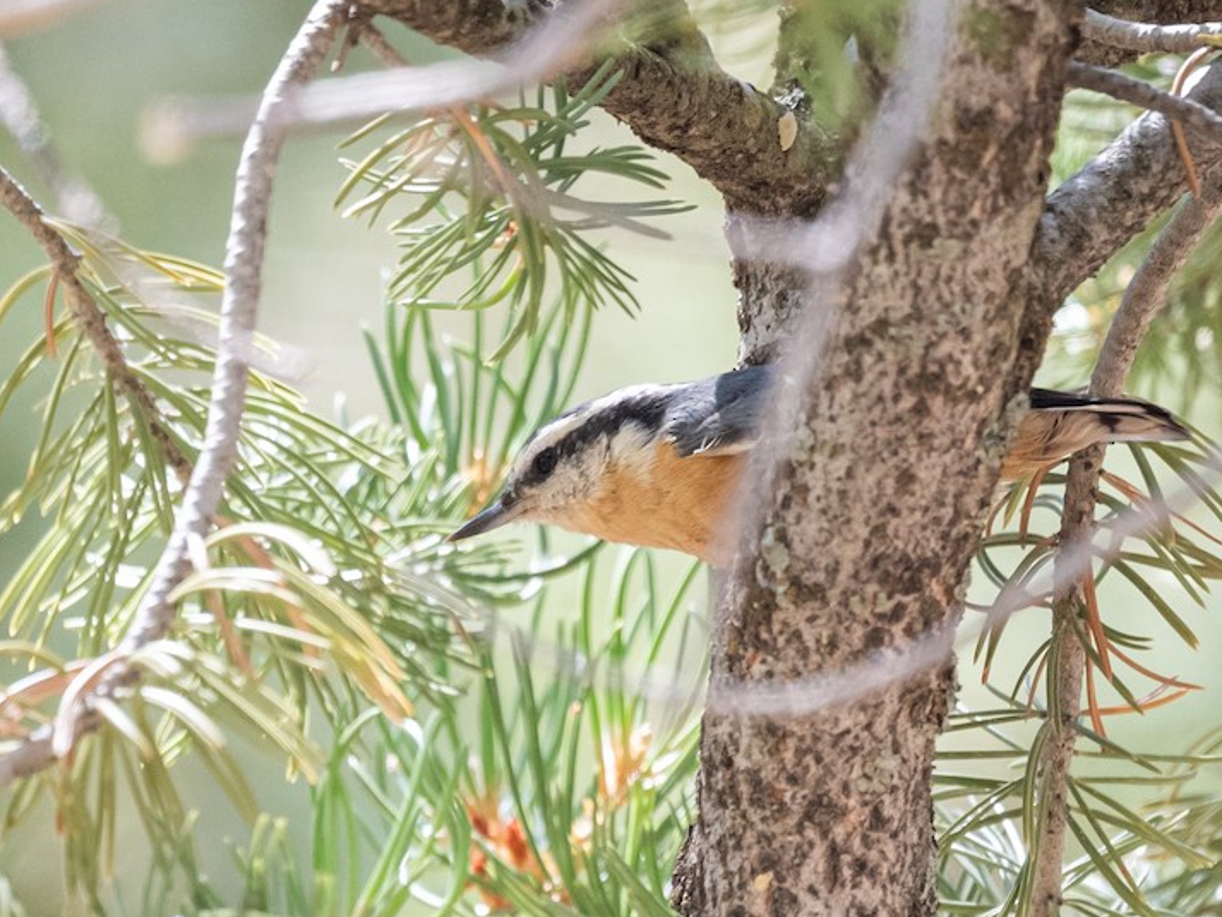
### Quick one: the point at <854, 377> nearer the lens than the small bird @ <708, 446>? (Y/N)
Y

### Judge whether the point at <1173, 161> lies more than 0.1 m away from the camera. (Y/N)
Y

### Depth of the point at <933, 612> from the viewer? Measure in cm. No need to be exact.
about 24 cm

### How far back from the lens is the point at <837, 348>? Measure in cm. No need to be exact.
about 23 cm

